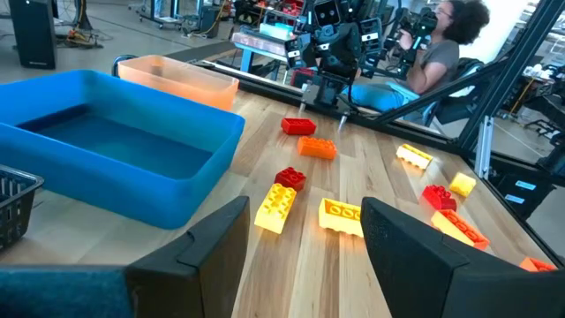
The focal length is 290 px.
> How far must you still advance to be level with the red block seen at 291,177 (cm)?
About 25.9 centimetres.
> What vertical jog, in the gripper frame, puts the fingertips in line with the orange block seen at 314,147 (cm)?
9.0 centimetres down.
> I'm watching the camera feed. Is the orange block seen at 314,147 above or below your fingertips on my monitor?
Above.
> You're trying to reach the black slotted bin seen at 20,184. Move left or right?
Left.
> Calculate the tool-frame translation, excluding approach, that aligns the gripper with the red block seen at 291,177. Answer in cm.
0.1 centimetres left, 9.7 centimetres down.
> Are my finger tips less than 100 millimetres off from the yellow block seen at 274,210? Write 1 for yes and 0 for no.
0
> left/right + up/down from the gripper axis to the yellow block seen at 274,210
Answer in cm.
2.2 centimetres left, 10.3 centimetres down.
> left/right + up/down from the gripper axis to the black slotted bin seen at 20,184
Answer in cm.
21.9 centimetres left, 3.8 centimetres down.
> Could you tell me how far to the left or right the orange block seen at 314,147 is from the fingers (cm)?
4.0 centimetres right.
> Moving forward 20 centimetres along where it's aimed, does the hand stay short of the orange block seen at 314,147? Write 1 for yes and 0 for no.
1
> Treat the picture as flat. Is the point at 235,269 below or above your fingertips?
Below.
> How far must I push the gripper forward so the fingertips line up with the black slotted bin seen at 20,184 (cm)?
About 10.7 centimetres.
